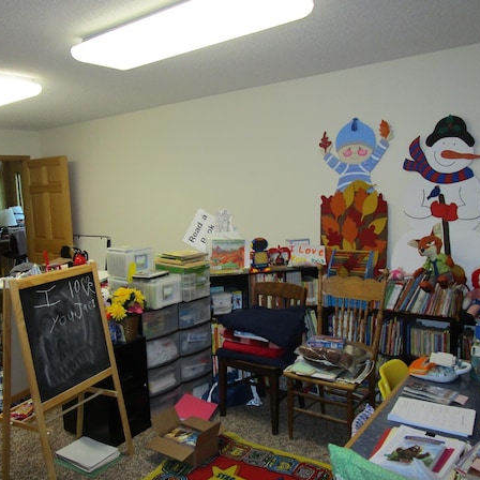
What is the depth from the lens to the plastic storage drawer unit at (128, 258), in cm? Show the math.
Opposite edges: (105, 263), (154, 263)
Real size parallel to the image plane: about 33.5 cm
Size in pixels = 154 - 105 = 49 px
Focal length: about 470 px
Distance = focal length * real size / size in pixels = 470 * 33.5 / 49 = 321.3 cm
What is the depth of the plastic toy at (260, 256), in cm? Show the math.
Opposite edges: (260, 237), (260, 270)
Real size parallel to the image plane: about 25.6 cm
Size in pixels = 270 - 237 = 33 px
Distance = focal length * real size / size in pixels = 470 * 25.6 / 33 = 364.6 cm
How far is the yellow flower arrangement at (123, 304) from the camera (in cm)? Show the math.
Opposite edges: (106, 306), (145, 305)
Real size parallel to the image plane: about 24.5 cm
Size in pixels = sqrt((145 - 106)^2 + (306 - 305)^2) = 39 px
Distance = focal length * real size / size in pixels = 470 * 24.5 / 39 = 295.3 cm
